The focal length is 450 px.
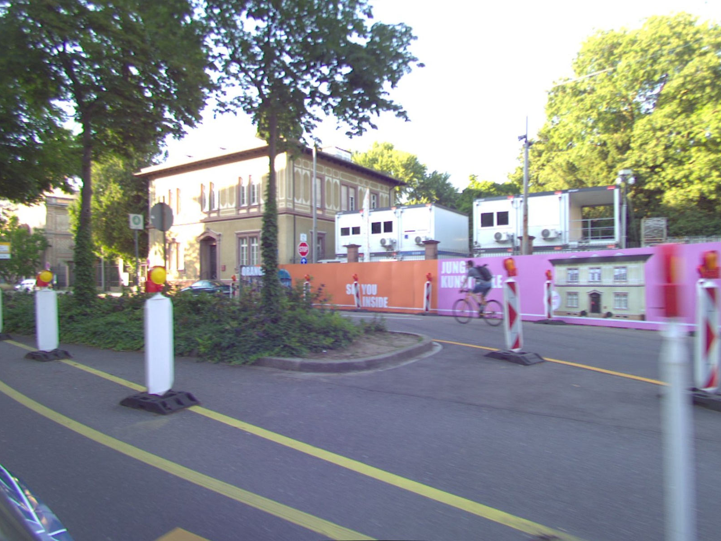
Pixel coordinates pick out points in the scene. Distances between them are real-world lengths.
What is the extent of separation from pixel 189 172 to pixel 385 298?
25911 mm

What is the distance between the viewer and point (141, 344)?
8532 millimetres

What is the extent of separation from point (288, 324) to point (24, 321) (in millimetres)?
7927

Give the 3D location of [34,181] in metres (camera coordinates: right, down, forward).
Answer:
(-10.15, -2.68, 14.40)

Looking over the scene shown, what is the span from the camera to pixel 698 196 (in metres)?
27.4

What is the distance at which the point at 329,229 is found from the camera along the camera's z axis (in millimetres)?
35023

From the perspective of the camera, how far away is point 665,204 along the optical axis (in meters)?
27.8

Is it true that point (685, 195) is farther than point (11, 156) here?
Yes

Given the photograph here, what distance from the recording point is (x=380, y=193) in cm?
4148

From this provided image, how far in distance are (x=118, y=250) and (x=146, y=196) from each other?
5.37 meters

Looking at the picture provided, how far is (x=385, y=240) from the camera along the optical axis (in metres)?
28.1

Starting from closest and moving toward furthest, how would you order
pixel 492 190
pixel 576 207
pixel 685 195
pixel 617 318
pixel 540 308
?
pixel 617 318 → pixel 540 308 → pixel 576 207 → pixel 685 195 → pixel 492 190

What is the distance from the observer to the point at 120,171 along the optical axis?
4050 cm

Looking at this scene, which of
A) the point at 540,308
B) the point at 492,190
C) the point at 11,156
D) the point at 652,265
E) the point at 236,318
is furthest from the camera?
the point at 492,190

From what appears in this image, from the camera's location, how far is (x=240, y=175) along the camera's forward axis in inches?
1333

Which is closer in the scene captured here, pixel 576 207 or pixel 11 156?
pixel 11 156

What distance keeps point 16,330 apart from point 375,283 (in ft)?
37.4

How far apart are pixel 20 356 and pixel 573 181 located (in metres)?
33.0

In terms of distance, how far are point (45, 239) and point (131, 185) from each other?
20.4m

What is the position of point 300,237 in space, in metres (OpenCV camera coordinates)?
(-4.25, -2.30, 32.33)

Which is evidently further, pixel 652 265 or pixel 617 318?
pixel 617 318

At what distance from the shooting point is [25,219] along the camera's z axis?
59.3 m

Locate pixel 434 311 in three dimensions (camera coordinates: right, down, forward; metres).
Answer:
(2.70, 1.46, 16.20)
